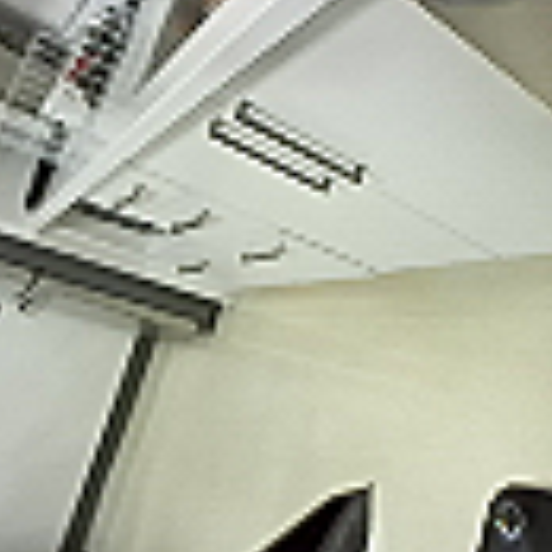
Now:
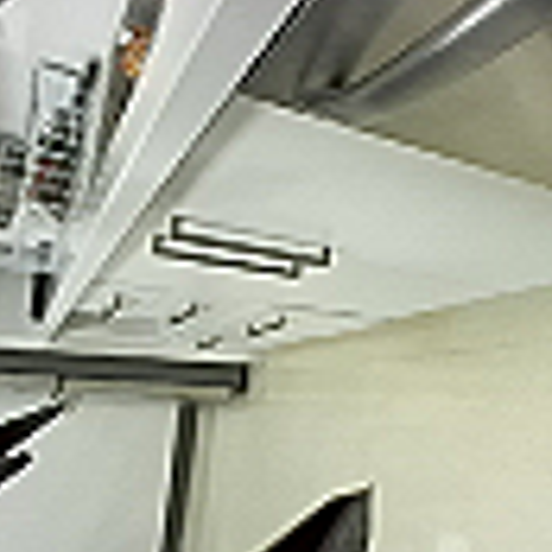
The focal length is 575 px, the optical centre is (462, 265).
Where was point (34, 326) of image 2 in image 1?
[25, 215]
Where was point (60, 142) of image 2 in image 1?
[107, 36]
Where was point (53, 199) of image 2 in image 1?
[90, 86]
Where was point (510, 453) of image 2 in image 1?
[470, 405]
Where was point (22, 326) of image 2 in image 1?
[13, 212]
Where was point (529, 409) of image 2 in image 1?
[496, 367]
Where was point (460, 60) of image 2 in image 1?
out of view
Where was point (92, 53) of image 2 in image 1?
out of view
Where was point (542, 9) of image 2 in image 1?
out of view
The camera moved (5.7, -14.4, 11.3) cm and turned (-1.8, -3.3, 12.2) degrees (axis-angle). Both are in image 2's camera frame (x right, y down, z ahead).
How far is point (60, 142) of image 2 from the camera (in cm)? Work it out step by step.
Match in image 1: (107, 36)
Lens distortion: small
Corrected for the turn = (107, 36) rotated by (1.8, 3.3, -12.2) degrees = (107, 99)
Shift in x = 107 − 60 = 47 px
Pixels from centre = 107 − 462 = -355 px
Depth = (focal length × move right − pixels from centre × move ahead) ÷ shift = (575 × 5.7 − (-355) × 11.3) ÷ 47 = (3277.5 − (-4011.5)) ÷ 47 = 7289 ÷ 47 = 155.1 cm
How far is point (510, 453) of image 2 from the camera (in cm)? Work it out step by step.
Match in image 1: (470, 405)
Lens distortion: small
Corrected for the turn = (470, 405) rotated by (1.8, 3.3, -12.2) degrees = (530, 378)
Shift in y = 378 − 453 = -75 px
Pixels from centre = 378 − 265 = 113 px
Depth = (focal length × move down − pixels from centre × move ahead) ÷ shift = (575 × (-14.4) − 113 × 11.3) ÷ (-75) = (-8280 − 1276.9) ÷ (-75) = -9556.9 ÷ (-75) = 127.4 cm
